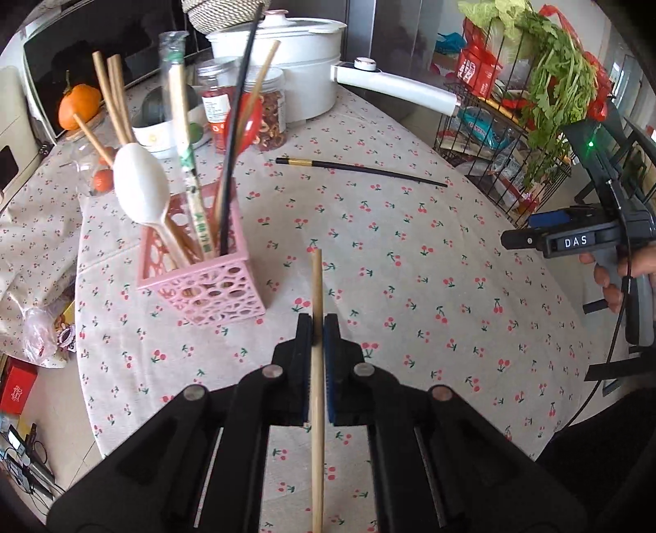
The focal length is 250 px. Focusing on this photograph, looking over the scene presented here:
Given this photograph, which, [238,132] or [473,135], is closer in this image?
[238,132]

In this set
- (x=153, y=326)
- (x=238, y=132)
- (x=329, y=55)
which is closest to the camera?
(x=238, y=132)

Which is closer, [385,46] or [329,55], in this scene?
[329,55]

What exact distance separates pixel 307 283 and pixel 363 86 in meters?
0.323

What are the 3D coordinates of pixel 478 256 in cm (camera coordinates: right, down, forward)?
(19.4, -0.2, 25.9)

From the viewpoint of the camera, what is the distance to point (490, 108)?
31.9 centimetres

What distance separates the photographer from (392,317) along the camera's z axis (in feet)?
0.730

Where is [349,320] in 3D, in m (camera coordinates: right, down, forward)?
(0.029, 0.057, 0.221)

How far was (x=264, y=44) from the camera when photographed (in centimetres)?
24.6

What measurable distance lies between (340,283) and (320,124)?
0.298 meters

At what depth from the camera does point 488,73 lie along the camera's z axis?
0.275 m

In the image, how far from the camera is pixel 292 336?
0.701ft

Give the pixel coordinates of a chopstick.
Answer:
(316,287)

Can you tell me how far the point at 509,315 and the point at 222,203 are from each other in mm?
299

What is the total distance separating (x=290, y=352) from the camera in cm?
8.4

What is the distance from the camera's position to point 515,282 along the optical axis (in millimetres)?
237

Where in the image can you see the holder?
[205,287]

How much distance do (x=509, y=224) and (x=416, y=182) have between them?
156mm

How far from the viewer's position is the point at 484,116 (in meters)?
0.343
